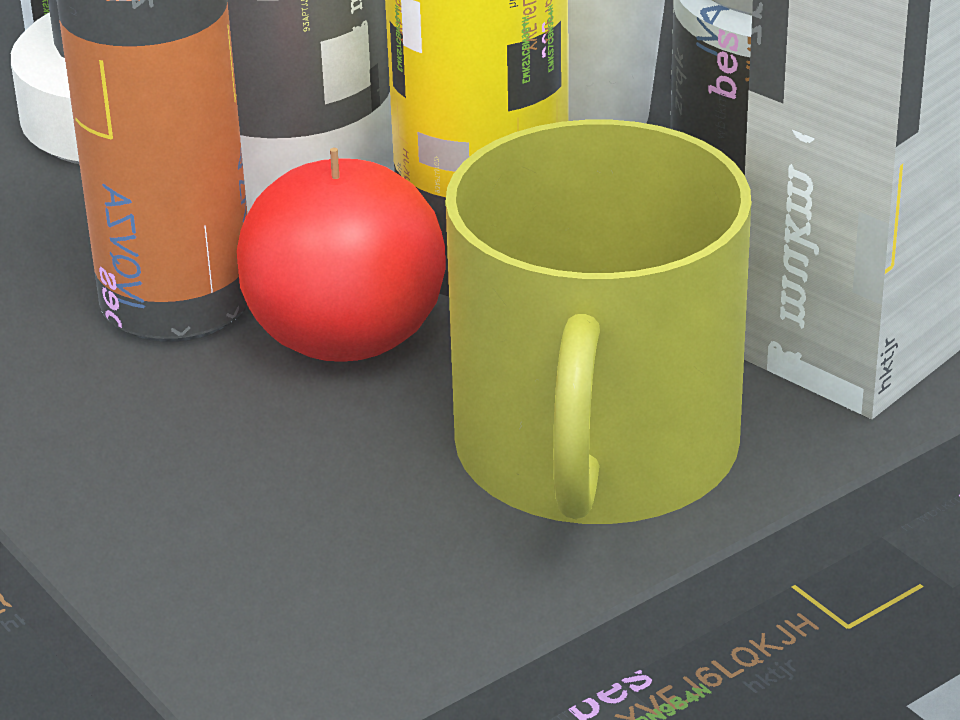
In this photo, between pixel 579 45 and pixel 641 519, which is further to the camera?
pixel 579 45

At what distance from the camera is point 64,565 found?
0.713 m

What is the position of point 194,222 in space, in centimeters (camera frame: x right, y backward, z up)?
(-9.3, -77.9, 4.5)

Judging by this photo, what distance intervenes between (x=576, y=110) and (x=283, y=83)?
0.415 ft

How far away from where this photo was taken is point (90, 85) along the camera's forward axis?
752 millimetres

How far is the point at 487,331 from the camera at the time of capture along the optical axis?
0.700 meters

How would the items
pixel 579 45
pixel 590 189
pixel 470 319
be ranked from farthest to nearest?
pixel 579 45, pixel 590 189, pixel 470 319

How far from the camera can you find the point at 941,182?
2.409 feet

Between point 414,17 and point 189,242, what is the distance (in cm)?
10.3

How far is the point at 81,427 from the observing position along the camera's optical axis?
769mm

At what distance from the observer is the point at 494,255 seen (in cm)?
68.3

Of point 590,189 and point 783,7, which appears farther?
point 590,189

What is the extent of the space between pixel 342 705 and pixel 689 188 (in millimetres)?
197

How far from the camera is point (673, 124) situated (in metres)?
0.872

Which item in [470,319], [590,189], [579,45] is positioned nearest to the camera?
[470,319]

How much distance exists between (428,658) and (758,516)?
4.55 inches

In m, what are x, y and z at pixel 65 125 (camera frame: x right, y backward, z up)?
(-0.154, -0.891, 0.087)

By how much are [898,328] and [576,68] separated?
191 millimetres

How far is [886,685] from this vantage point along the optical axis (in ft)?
5.394

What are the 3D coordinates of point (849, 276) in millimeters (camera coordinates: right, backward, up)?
(114, -740, 26)

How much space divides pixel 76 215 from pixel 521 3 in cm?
20.5

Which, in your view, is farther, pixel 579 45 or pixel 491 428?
pixel 579 45

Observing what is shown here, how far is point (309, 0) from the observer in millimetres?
809
